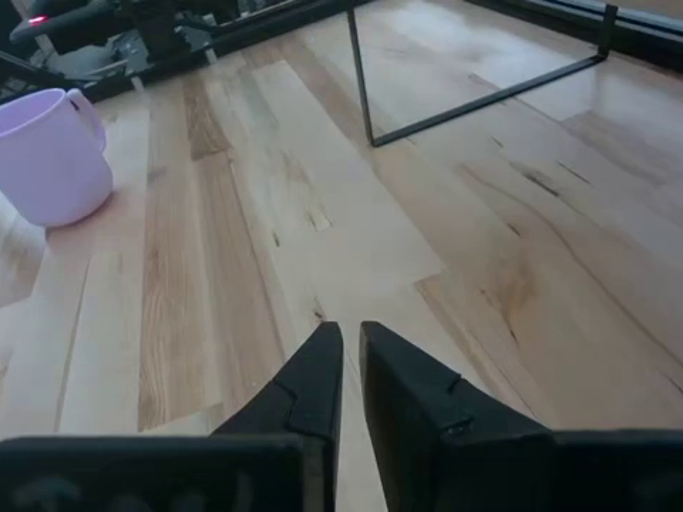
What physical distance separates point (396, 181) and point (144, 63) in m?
0.484

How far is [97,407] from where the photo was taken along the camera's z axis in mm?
229

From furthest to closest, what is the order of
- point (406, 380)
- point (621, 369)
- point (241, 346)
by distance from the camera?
point (241, 346), point (621, 369), point (406, 380)

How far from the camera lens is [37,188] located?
34.4cm

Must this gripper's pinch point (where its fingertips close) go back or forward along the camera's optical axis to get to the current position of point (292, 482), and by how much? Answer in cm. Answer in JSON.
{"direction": "back", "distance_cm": 7.5}

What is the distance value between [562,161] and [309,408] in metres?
0.286

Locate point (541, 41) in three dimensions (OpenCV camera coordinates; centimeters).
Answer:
(18.1, -19.5, 43.4)

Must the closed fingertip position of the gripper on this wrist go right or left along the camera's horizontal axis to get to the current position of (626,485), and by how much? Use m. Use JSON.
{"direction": "right", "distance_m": 0.020}

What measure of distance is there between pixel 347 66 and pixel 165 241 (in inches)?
11.42

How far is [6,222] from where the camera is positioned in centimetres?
41.0

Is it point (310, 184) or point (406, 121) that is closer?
point (310, 184)

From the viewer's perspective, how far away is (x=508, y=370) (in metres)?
0.202

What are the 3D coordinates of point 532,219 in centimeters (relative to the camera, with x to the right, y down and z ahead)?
(10.6, -2.0, 26.6)

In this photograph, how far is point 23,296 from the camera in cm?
31.5

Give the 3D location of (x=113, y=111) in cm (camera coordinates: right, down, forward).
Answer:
(-29.8, -18.8, 57.7)

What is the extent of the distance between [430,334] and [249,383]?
0.296 feet

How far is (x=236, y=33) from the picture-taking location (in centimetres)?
63.6

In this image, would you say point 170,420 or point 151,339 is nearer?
point 170,420

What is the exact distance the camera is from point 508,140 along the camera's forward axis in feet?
1.081

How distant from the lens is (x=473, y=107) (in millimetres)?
373

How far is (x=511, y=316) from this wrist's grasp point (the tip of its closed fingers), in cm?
13.6

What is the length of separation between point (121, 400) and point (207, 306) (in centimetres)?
6.8

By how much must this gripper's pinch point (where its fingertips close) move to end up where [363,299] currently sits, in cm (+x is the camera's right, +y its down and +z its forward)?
(1.0, 0.4, 13.9)

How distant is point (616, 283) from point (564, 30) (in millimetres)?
315

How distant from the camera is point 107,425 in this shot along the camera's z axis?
0.721ft

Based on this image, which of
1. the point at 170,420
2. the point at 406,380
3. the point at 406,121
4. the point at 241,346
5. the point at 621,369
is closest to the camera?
the point at 406,380

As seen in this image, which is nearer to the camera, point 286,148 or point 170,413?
point 170,413
